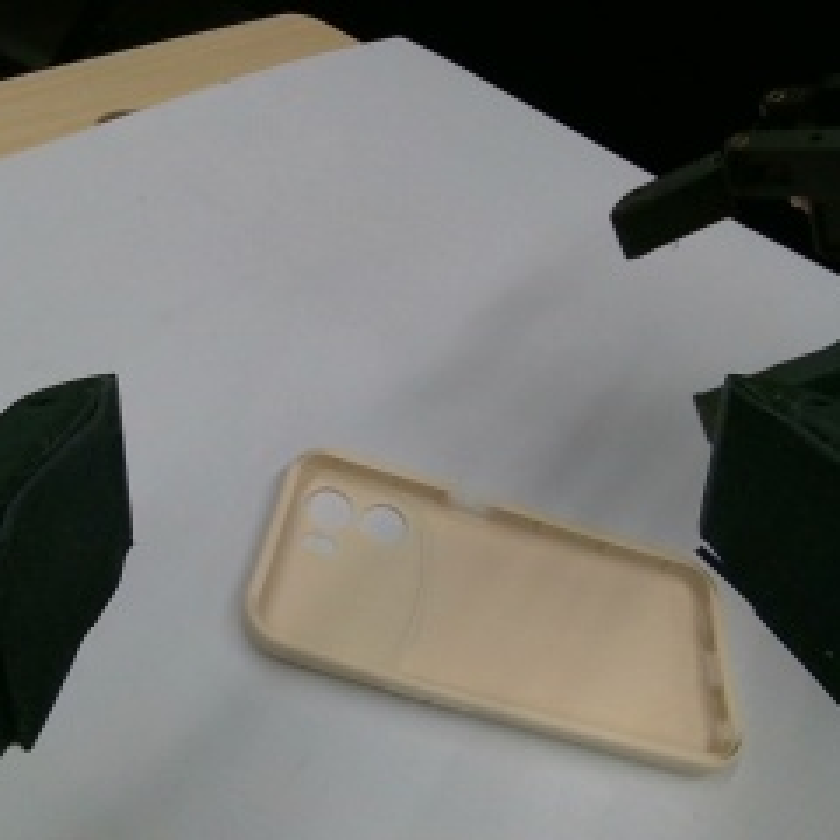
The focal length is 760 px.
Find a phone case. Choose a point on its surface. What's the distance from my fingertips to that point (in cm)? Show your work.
Where the fingertips would meet: pixel (437, 434), depth ~ 11.2 cm
Phone case: pixel (488, 610), depth ~ 26.8 cm
Forward = object depth - fingertip depth = 26.8 - 11.2 = 15.6 cm
Right of the fingertips ~ 3.2 cm
Down from the fingertips ~ 6.5 cm
Straight-line distance = sqrt(forward**2 + right**2 + down**2) = sqrt(15.6**2 + 3.2**2 + 6.5**2) = 17.2 cm
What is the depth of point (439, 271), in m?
0.40
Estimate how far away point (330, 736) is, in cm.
22.7
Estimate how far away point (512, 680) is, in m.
0.25
